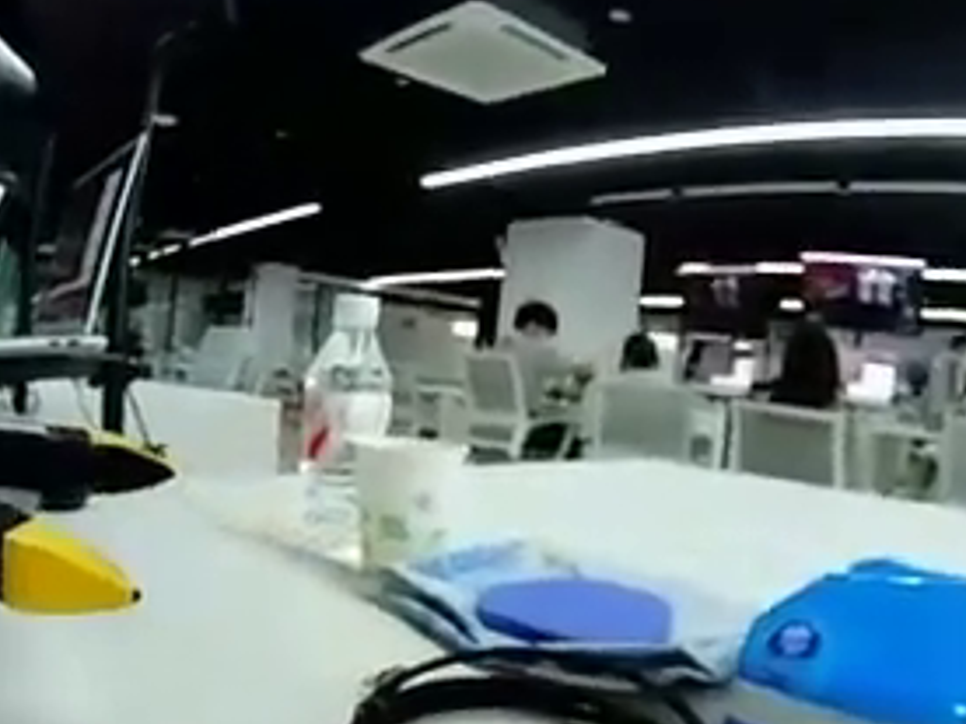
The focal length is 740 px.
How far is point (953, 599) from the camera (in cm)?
24.1
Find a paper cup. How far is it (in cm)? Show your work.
Location: (404, 480)
Opposite edges: (362, 503), (453, 503)
Size in the image = 453 - 362 = 91 px
Physical size ≈ 5.8 cm
Distance from the camera = focal length · physical size / size in the image = 740 · 5.8 / 91 = 47.2 cm
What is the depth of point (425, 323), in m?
4.673
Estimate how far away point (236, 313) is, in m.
4.669
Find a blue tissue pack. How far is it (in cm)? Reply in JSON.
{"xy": [894, 666], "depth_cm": 23.9}
